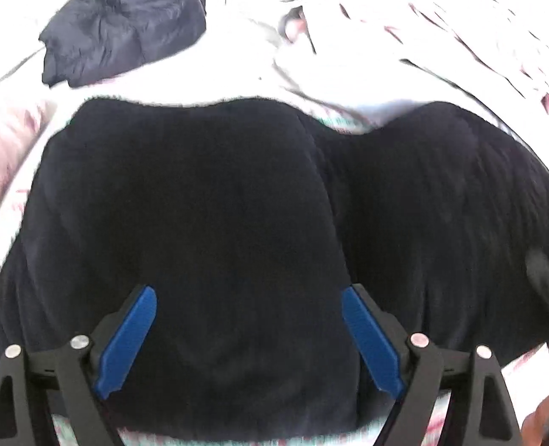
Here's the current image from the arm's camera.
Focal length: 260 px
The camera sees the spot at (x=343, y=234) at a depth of 0.263 m.
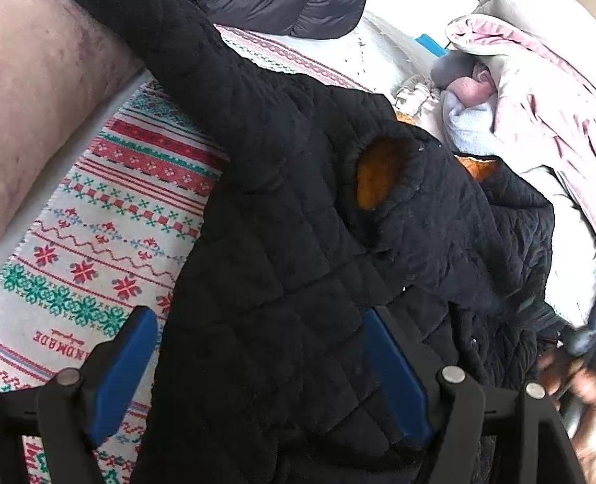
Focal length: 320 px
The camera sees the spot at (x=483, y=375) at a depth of 0.245 m.
